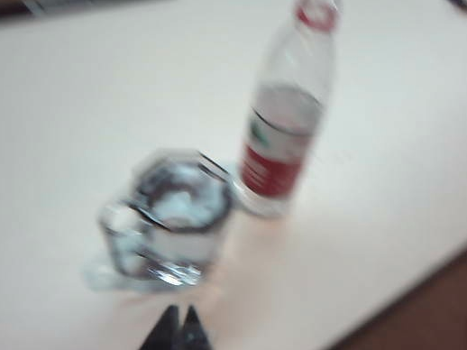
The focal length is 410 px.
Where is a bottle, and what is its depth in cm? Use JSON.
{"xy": [295, 80], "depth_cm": 33.3}
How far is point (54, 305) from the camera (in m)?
0.348
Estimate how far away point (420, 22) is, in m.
0.798
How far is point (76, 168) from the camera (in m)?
0.447
